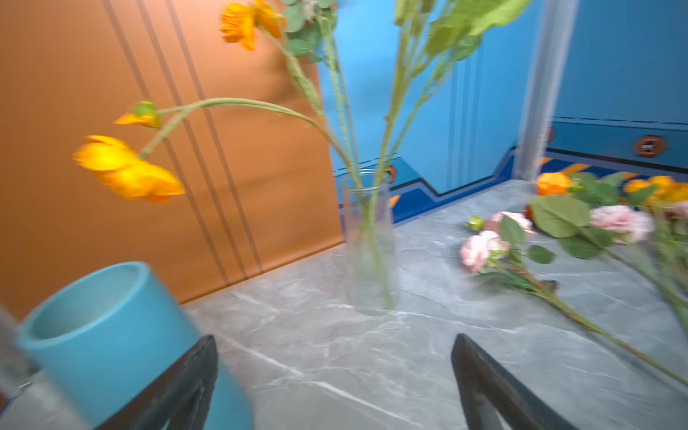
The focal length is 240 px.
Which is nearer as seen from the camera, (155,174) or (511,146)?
(155,174)

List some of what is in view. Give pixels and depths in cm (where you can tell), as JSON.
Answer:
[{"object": "clear glass vase", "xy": [368, 253]}, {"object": "tall blue cylinder vase", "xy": [104, 334], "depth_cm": 15.2}]

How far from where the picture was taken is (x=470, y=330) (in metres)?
0.34

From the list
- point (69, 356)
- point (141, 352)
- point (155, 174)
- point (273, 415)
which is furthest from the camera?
point (273, 415)

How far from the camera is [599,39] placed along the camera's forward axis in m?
0.53

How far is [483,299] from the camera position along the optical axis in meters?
0.38

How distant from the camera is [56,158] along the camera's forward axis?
35.3 cm

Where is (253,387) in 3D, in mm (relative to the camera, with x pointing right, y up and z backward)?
(-107, -217, -316)

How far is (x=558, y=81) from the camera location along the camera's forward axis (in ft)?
2.00

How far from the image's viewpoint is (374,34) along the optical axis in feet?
1.50

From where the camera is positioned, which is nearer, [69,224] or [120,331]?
[120,331]

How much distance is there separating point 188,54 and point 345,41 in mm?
262

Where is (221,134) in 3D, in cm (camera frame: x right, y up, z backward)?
(-19.9, 12.5, -42.2)

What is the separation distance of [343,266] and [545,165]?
65.9cm

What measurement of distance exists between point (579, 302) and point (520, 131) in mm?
515

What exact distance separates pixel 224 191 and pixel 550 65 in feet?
2.69

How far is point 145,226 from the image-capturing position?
42.7 centimetres

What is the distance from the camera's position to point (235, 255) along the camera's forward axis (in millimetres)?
507
